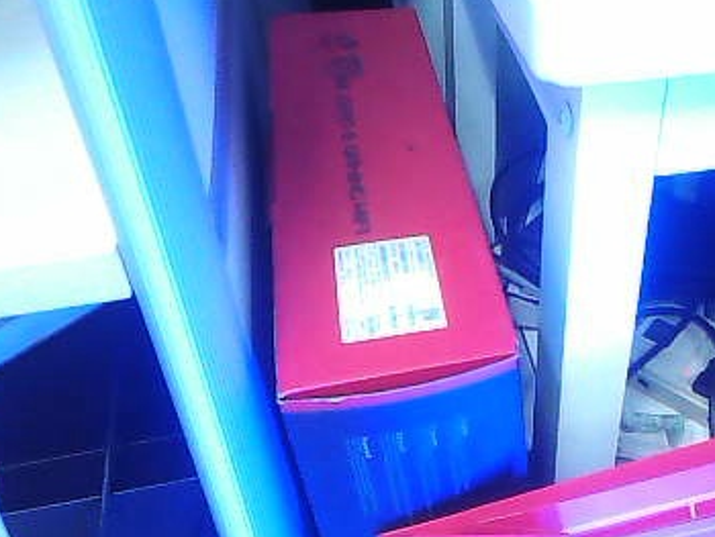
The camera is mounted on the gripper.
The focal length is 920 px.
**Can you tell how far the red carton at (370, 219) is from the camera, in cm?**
48.3 cm

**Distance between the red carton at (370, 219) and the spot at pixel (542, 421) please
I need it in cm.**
15.6 cm

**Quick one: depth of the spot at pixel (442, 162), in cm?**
51.9 cm

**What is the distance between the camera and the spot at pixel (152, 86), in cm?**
31.6 cm

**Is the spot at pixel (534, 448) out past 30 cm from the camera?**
Yes

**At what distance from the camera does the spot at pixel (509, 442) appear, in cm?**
43.1 cm

